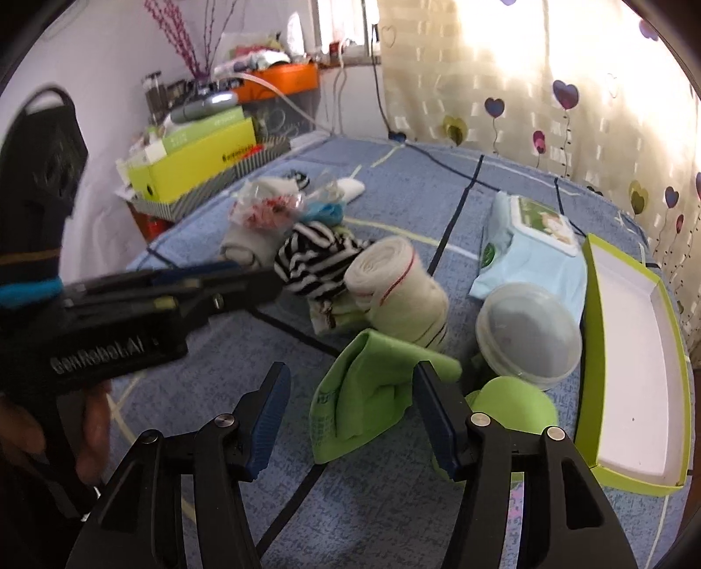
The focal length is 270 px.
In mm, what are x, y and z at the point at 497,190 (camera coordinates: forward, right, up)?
(364, 239, 174)

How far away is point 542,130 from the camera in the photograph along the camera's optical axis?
0.364 metres

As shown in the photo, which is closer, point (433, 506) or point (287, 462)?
point (433, 506)

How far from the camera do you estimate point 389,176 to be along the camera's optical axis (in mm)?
385

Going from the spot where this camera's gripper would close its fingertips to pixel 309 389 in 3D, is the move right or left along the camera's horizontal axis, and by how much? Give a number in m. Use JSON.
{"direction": "left", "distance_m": 0.028}

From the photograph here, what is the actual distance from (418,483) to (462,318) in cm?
13.0

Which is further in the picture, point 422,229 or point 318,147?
point 318,147

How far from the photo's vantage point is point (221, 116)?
415 mm

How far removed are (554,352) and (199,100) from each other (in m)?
0.628

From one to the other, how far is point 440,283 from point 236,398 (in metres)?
0.191

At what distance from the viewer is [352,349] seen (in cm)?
11.2

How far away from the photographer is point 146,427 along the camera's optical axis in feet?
0.480

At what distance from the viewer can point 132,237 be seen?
0.842 metres

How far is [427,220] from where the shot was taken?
11.70 inches

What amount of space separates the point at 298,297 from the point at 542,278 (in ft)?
0.649

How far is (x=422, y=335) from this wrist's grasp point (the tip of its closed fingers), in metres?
0.046

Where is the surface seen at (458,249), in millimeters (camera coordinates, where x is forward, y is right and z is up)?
(260, 113, 50)

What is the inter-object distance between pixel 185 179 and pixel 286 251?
1.295ft

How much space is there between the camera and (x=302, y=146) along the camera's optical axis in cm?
57.7

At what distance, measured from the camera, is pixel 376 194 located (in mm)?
344

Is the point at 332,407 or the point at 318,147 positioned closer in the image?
the point at 332,407

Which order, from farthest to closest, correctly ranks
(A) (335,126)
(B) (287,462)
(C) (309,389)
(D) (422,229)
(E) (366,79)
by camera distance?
(A) (335,126)
(E) (366,79)
(D) (422,229)
(C) (309,389)
(B) (287,462)

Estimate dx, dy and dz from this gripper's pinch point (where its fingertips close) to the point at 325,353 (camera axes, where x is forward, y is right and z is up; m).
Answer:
(0.061, -0.018, -0.004)

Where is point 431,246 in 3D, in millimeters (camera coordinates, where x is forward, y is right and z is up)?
(265, 84, 53)

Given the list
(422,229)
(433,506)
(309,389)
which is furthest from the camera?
(422,229)

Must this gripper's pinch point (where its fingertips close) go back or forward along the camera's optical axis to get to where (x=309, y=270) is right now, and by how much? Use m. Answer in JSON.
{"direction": "forward", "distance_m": 0.050}

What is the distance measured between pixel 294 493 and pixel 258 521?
0.030m
